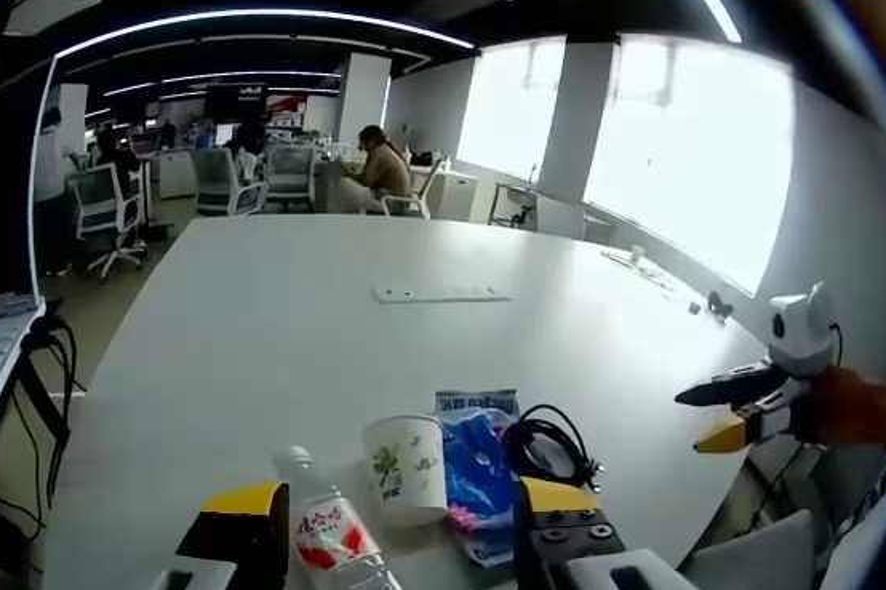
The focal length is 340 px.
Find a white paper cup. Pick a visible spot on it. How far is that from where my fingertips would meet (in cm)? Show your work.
Where the fingertips would meet: pixel (395, 467), depth ~ 12.4 cm
White paper cup: pixel (403, 443), depth ~ 25.5 cm
Forward = object depth - fingertip depth = 25.5 - 12.4 = 13.1 cm
Right of the fingertips ~ 0.4 cm
Down from the fingertips ~ 3.3 cm
Distance = sqrt(forward**2 + right**2 + down**2) = sqrt(13.1**2 + 0.4**2 + 3.3**2) = 13.5 cm
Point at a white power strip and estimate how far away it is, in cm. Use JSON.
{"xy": [386, 293], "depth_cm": 60.2}
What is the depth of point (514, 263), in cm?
90.7
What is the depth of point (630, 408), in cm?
42.4
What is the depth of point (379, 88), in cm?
462.3
